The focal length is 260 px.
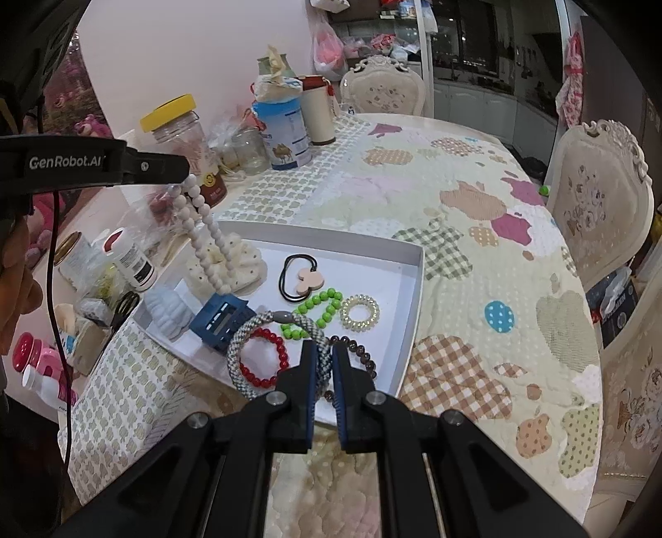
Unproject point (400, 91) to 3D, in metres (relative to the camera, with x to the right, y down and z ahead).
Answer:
(0.454, -1.067, 1.055)

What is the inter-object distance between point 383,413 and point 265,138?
56.8 centimetres

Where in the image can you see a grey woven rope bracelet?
[245,334]

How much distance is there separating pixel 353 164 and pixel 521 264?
0.380 metres

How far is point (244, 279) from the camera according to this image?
30.0 cm

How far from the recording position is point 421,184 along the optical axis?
0.410 meters

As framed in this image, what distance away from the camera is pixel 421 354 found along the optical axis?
22.4 centimetres

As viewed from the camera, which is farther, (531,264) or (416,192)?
(416,192)

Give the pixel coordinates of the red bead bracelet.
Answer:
(265,360)

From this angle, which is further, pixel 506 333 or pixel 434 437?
pixel 506 333

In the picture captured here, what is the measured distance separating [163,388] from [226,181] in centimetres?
49.3

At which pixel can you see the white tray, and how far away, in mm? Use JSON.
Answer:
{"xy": [408, 298], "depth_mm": 268}

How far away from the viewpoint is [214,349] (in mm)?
266

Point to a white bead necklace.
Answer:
(207,232)

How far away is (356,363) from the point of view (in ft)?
0.759

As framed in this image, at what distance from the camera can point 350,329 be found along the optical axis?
25.5 centimetres

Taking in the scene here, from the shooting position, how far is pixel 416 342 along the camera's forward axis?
0.233 m

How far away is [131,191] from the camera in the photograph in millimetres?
389

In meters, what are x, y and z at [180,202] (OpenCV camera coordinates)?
(-0.097, -0.057, 0.152)

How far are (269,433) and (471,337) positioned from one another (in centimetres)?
23.3

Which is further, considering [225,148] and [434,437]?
[225,148]
